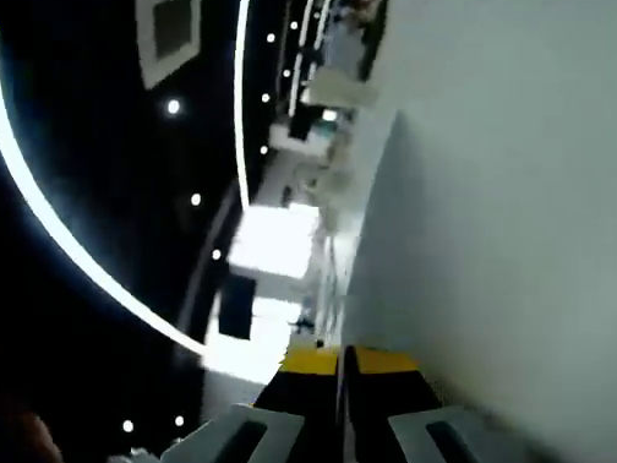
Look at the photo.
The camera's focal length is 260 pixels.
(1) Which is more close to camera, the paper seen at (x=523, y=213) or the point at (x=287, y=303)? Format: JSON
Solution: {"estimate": "paper seen at (x=523, y=213)"}
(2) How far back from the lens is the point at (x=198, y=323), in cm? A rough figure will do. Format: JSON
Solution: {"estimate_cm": 447}
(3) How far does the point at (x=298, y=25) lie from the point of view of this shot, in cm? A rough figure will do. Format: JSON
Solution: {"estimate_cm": 463}
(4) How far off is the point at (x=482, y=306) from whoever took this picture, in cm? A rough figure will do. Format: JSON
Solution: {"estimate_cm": 7}
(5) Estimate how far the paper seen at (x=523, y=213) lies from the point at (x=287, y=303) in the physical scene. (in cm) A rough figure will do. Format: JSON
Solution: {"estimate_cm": 488}
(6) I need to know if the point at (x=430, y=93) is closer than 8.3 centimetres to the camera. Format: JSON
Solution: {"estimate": false}
